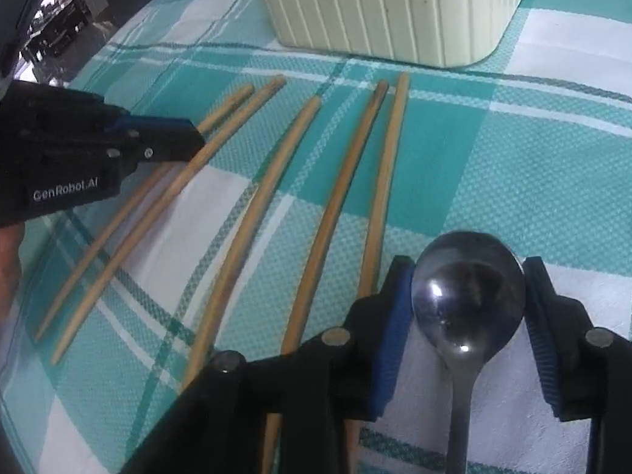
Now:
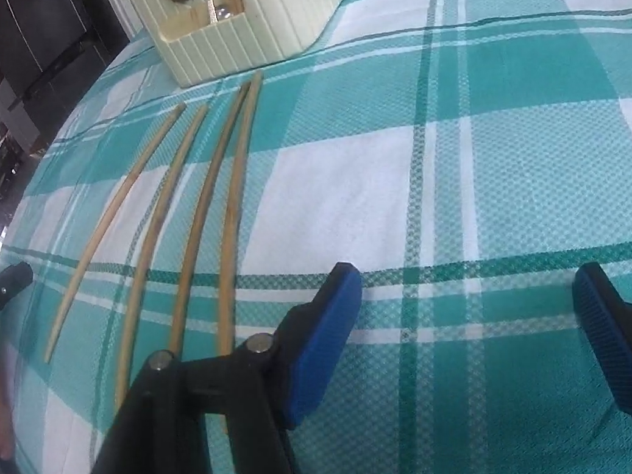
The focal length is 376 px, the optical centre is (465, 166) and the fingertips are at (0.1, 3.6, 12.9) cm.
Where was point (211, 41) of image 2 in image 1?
[341, 6]
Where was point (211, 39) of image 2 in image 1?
[343, 4]
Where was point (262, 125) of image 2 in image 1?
[411, 180]
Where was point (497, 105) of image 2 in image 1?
out of view
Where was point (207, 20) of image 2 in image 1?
out of view
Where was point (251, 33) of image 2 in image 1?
[408, 18]
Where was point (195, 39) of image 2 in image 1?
out of view
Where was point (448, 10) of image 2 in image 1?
out of view
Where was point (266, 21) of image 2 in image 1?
[437, 12]
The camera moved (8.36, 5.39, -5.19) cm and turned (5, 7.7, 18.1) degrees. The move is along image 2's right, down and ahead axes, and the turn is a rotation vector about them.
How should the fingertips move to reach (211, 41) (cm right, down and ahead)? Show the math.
Match in image 1: (341, 6)
Lens distortion: too large to triangulate
Depth: about 22.8 cm
Right of the camera: about -19.6 cm
Down from the camera: about -9.6 cm
Offset = (right, down, depth) - fingertips = (-19.6, -9.6, 22.8) - (0.1, 3.6, 12.9) = (-19.7, -13.2, 9.9) cm
Between the fingers? no
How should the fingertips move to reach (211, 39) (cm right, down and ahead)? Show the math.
Match in image 1: (343, 4)
Lens distortion: too large to triangulate
Depth: about 22.7 cm
Right of the camera: about -19.5 cm
Down from the camera: about -9.7 cm
Offset = (right, down, depth) - fingertips = (-19.5, -9.7, 22.7) - (0.1, 3.6, 12.9) = (-19.6, -13.3, 9.8) cm
Between the fingers? no
